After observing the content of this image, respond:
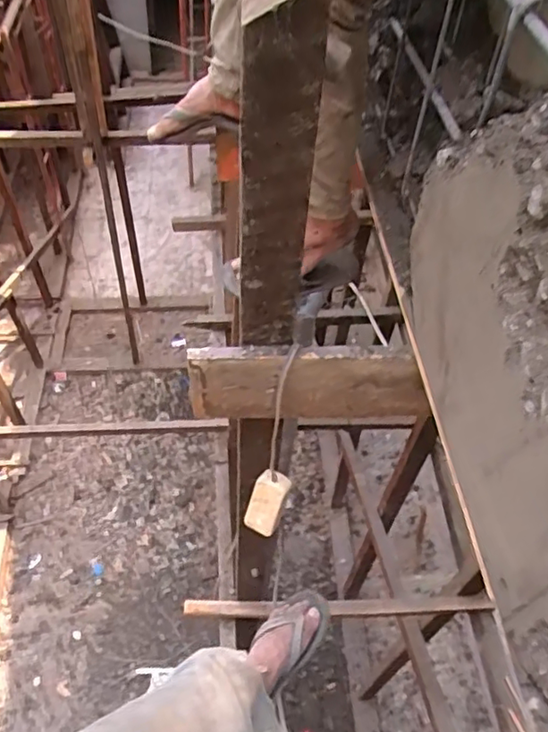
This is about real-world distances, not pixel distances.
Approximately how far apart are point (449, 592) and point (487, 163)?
4.818 feet

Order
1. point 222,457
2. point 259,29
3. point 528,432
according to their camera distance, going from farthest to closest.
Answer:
point 222,457
point 528,432
point 259,29

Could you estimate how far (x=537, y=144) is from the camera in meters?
0.49

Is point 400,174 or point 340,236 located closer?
point 400,174

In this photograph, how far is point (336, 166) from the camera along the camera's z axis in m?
0.90

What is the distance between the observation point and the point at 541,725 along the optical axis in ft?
1.70

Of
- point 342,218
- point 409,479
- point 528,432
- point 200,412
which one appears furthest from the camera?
point 409,479

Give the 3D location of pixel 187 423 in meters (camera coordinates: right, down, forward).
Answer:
(-0.301, 0.199, 2.026)

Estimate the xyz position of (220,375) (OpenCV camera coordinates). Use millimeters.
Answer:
(-72, 12, 780)

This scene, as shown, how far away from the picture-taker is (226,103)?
1012mm

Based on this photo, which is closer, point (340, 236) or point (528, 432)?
point (528, 432)

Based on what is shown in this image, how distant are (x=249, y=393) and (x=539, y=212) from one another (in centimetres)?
45.3

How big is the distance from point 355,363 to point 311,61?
39.4 cm

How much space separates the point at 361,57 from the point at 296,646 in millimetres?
943

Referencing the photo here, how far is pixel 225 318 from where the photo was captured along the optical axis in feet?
7.31

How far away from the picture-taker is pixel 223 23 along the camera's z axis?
88.0 cm

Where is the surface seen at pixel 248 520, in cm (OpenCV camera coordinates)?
(-4.4, 26.7, 102.4)

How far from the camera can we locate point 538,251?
19.36 inches

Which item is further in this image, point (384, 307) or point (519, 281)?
point (384, 307)

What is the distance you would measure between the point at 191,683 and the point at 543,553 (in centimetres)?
37.8

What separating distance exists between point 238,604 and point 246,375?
108.0 centimetres

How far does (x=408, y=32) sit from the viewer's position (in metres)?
0.83

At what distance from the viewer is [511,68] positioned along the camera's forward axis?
2.529 feet
